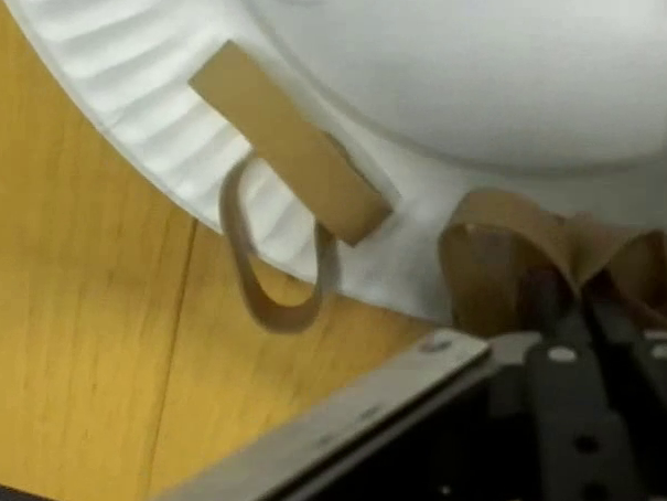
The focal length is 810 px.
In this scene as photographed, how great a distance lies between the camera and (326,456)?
0.102m

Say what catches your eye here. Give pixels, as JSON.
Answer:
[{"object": "tan band", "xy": [499, 211]}]

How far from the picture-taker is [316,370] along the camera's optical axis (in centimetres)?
25.6

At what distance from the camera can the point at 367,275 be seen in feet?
0.675

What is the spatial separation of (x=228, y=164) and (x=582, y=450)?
0.410ft

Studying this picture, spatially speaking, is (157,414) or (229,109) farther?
(157,414)

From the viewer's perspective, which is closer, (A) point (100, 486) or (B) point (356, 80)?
(B) point (356, 80)

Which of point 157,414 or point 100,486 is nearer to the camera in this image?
point 157,414

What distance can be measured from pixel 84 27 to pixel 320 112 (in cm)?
5.3

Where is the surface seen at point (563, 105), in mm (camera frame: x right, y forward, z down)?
(51, 174, -32)

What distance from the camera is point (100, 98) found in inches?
7.45

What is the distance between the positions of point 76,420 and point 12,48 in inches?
5.93

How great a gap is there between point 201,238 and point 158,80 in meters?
0.056

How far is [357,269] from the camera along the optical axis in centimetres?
20.6

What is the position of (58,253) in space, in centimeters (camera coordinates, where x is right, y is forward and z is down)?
(-7.9, 24.9, 0.1)

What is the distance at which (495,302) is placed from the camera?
0.174m

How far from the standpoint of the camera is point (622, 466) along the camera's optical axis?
0.091 m

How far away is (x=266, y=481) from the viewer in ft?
0.323
